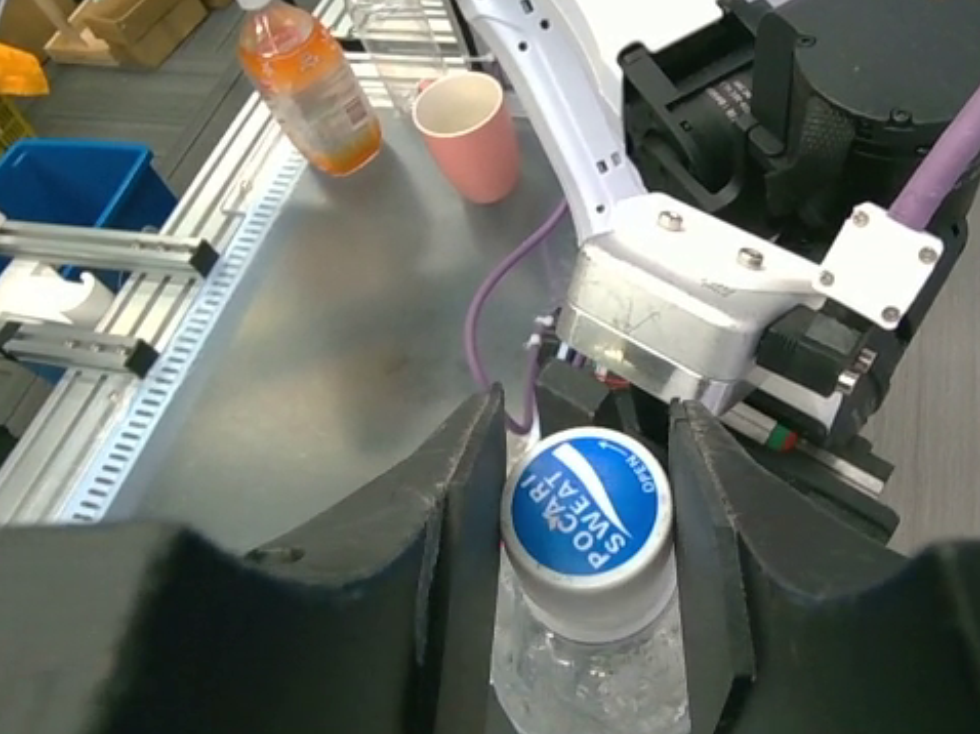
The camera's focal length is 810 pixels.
- A vertical line starts at the photo's centre and slides sideways. To reach a side edge without ever crossing the labelled bottle at pixel column 292, row 60, which way should it slide, left or right?
- Right
- Slicing the image top to bottom at a point between the labelled bottle at pixel column 292, row 60 and the pink cup, would the labelled bottle at pixel column 292, row 60 be in the right or left half?
- Left
- Starting at the camera, which would the arm touch after the longer straight move, the pink cup or the bottle cap at pixel column 589, row 497?
- The pink cup
- To focus on the bottle cap at pixel column 589, row 497 instead of the pink cup, should a photographer set the lens farther or nearer?
- Nearer
- When packing a bag, which of the bottle cap at pixel column 589, row 497 or the pink cup is the bulkier item to fit in?
- The pink cup
